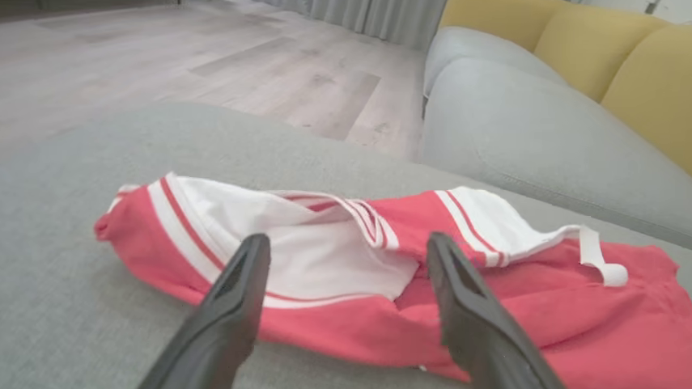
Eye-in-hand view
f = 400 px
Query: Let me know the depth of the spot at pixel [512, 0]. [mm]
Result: 2495 mm.
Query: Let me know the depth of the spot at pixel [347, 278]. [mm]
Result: 232 mm.
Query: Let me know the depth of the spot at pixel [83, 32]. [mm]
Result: 1723 mm.
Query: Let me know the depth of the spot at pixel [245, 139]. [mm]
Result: 412 mm.
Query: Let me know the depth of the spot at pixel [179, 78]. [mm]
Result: 1542 mm.
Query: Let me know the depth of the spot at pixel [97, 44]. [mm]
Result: 1649 mm.
